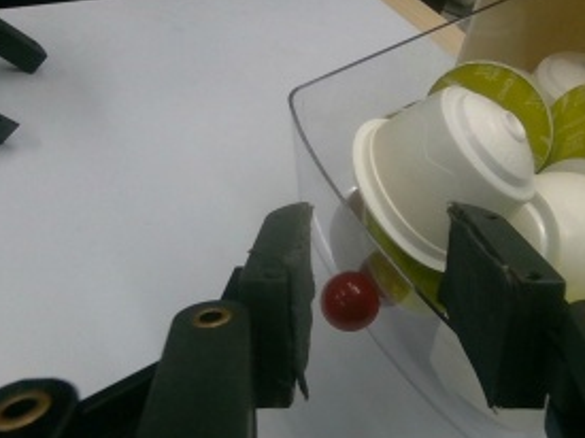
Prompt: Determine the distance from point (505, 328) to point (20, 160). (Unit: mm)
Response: Straight line: 319 millimetres.

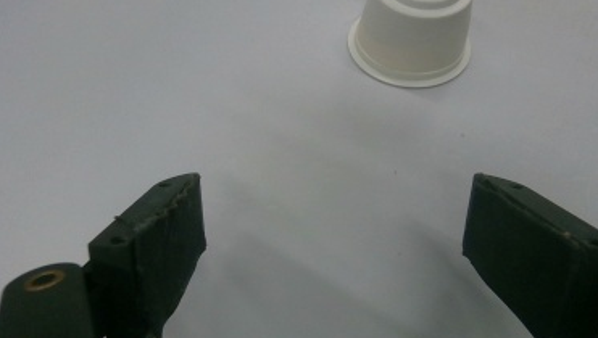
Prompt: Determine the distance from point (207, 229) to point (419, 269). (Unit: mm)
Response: Straight line: 71 millimetres.

